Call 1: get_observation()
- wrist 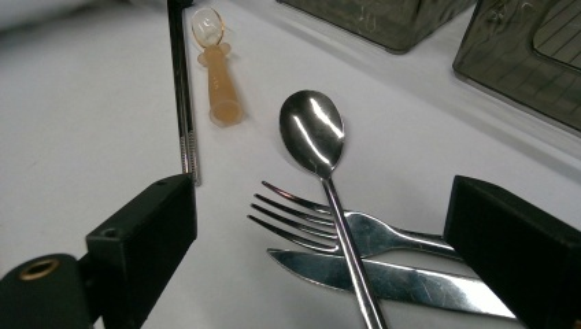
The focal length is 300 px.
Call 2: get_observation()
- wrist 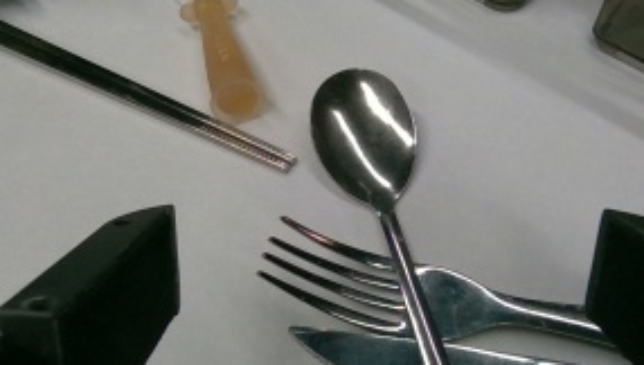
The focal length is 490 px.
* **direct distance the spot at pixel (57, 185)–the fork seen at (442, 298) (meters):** 0.145
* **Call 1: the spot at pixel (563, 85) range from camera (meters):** 0.151
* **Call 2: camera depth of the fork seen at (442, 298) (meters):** 0.139
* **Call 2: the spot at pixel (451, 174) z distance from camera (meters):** 0.166
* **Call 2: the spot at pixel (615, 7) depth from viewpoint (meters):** 0.182
